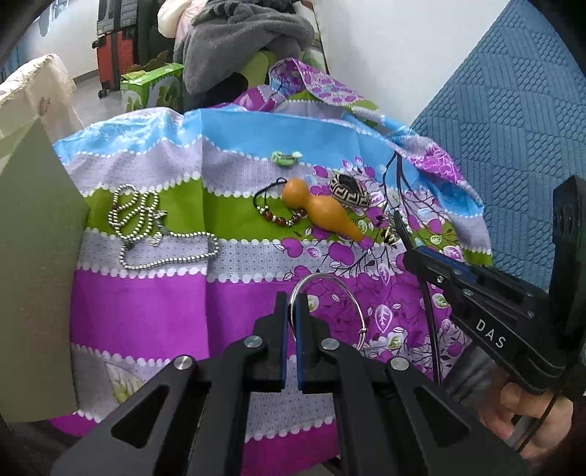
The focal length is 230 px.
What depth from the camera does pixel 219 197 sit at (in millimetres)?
190

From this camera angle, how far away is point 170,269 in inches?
5.65

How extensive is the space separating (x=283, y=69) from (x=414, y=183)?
0.389 m

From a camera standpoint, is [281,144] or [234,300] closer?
[234,300]

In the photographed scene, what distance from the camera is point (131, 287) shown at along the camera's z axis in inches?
5.21

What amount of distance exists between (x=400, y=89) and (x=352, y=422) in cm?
57.5

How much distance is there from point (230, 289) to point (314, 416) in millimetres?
114

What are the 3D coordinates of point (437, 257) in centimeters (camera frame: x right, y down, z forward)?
(10.9, 1.2, 14.0)

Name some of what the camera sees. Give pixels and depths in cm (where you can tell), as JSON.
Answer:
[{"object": "red bead bracelet", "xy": [281, 221]}, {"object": "patterned cloth", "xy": [146, 311], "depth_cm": 12.7}, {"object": "thin silver bangle", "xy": [338, 289]}, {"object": "silver ball chain", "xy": [146, 227]}, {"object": "orange gourd", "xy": [322, 214], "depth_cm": 19.4}, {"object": "pale green card", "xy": [33, 275]}]

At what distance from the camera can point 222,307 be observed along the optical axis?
0.488ft

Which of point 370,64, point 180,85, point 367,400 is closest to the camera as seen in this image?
point 367,400

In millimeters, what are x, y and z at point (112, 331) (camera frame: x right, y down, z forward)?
(-124, 63, 112)

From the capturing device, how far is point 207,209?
173mm

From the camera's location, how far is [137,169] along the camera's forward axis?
0.581 ft

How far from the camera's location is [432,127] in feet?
0.922

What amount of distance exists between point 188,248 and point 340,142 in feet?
0.749

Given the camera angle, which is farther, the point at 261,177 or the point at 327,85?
the point at 327,85

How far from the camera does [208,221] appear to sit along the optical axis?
0.565ft
